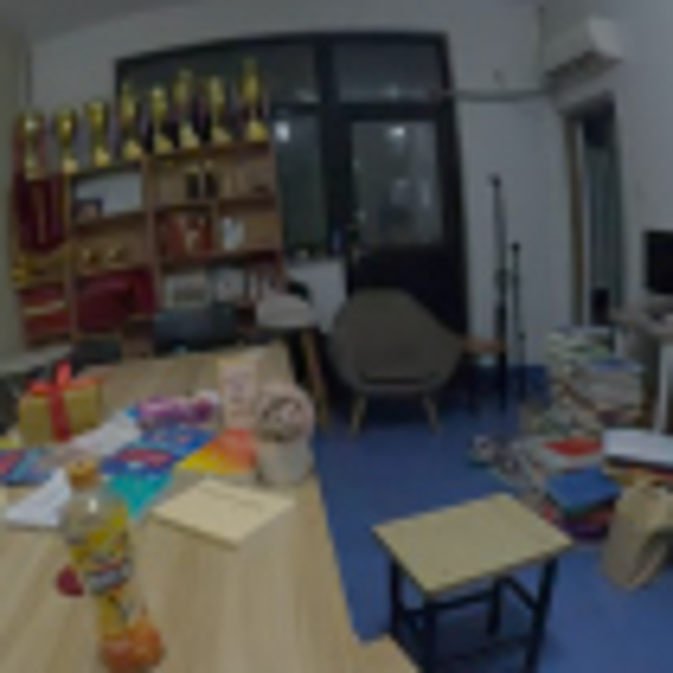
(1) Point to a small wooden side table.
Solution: 471,548
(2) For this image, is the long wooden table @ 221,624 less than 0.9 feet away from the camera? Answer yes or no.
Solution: no
